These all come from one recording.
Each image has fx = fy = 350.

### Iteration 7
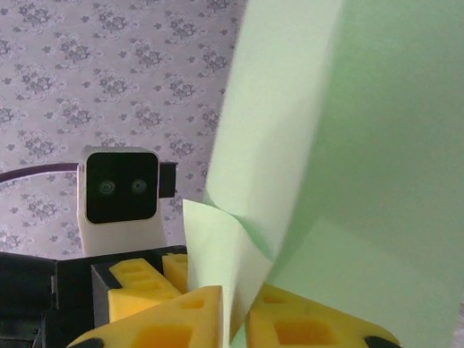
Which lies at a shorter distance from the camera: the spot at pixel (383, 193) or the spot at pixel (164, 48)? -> spot at pixel (383, 193)
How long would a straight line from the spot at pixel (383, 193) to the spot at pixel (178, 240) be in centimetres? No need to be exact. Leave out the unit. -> 62
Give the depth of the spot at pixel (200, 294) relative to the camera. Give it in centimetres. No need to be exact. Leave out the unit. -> 8
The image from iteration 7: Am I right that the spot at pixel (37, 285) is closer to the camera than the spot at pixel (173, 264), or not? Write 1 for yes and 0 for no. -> 0
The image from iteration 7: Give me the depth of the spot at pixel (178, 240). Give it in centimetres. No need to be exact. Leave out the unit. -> 70

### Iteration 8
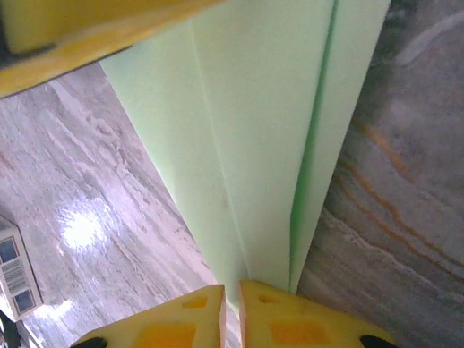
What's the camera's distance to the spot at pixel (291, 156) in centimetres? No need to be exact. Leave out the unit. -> 7
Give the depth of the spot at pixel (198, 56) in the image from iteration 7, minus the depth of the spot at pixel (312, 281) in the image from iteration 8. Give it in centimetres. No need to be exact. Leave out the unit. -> 58
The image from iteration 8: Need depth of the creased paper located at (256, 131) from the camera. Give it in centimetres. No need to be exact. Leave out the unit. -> 7
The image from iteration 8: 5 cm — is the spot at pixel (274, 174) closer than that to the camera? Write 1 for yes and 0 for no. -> 0
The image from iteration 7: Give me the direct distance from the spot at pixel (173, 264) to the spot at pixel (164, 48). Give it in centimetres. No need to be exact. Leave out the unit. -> 56
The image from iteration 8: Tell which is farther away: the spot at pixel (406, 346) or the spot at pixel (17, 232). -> spot at pixel (17, 232)
